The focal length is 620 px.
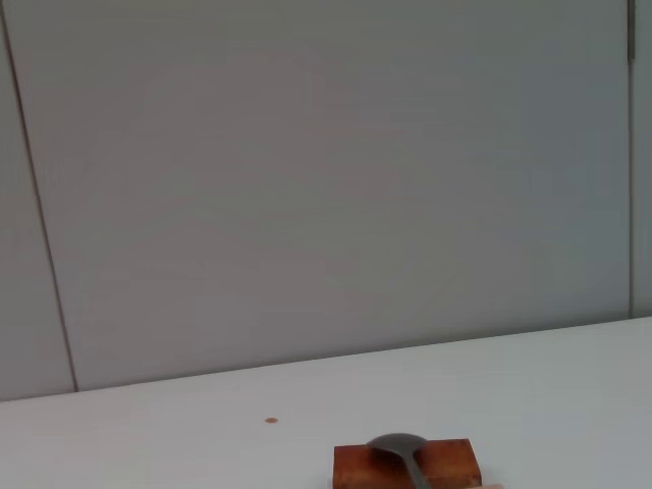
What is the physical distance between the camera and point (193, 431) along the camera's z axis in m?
0.351

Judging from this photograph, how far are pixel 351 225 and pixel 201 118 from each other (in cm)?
12.2

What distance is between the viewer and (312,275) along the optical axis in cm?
42.9

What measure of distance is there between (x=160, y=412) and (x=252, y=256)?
115mm

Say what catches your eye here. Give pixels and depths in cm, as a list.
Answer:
- red-brown block (406, 466): 25.2 cm

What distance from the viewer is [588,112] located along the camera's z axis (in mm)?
424

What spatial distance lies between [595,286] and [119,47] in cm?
36.2

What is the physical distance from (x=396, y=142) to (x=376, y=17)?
0.261ft

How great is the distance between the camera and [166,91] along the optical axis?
396mm

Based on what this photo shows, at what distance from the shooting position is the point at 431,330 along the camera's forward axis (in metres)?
0.447

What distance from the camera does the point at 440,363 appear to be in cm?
40.9

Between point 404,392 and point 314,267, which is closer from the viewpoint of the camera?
point 404,392

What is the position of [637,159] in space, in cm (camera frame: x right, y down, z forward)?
(22.1, -6.1, 43.5)

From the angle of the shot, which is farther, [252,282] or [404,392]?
[252,282]

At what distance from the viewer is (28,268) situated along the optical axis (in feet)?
1.346

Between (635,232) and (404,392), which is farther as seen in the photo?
(635,232)

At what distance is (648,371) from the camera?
363mm

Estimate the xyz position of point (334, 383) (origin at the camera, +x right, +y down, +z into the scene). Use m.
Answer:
(0.010, 0.087, 0.394)
